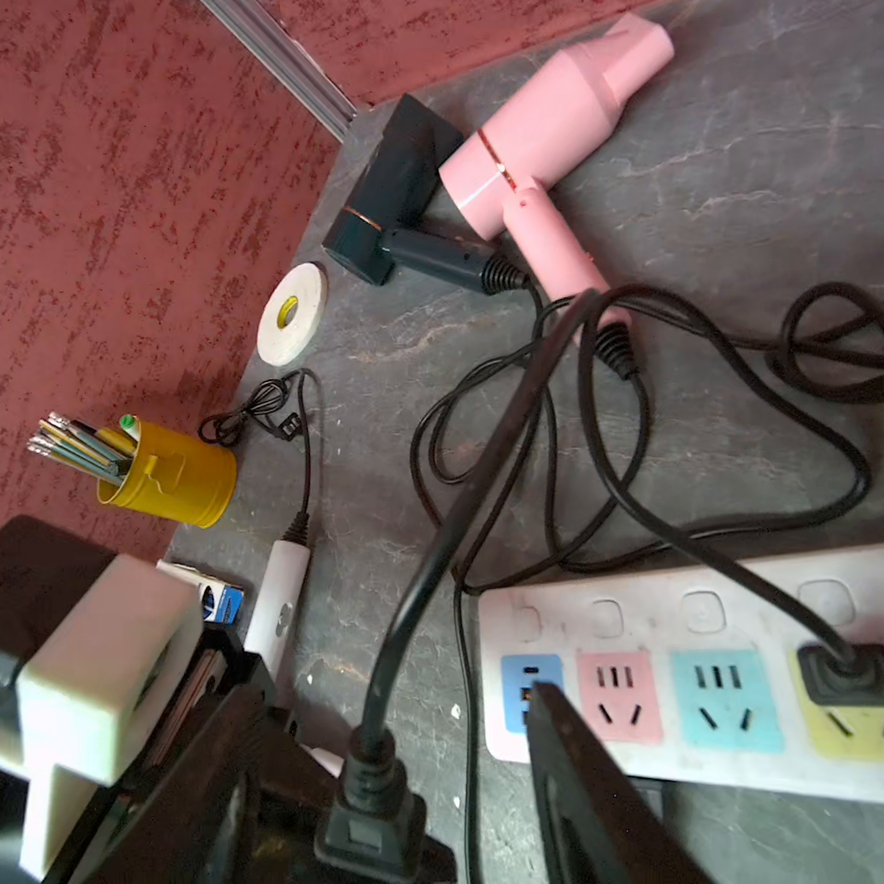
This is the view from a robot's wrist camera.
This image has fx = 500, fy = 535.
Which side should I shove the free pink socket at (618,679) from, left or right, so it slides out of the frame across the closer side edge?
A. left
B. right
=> A. left
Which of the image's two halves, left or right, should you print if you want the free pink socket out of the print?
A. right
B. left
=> B. left
